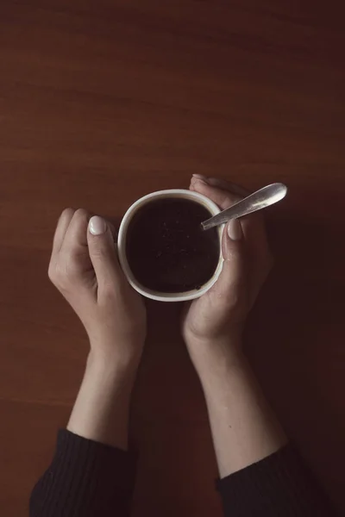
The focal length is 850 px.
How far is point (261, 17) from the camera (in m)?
0.83
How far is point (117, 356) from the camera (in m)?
0.79
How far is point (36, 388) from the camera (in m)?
0.80
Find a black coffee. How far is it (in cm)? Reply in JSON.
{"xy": [172, 246], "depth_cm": 72.6}
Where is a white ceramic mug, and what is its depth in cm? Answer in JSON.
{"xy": [123, 245], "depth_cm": 72.0}
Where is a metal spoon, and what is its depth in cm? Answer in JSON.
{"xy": [248, 205], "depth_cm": 68.4}
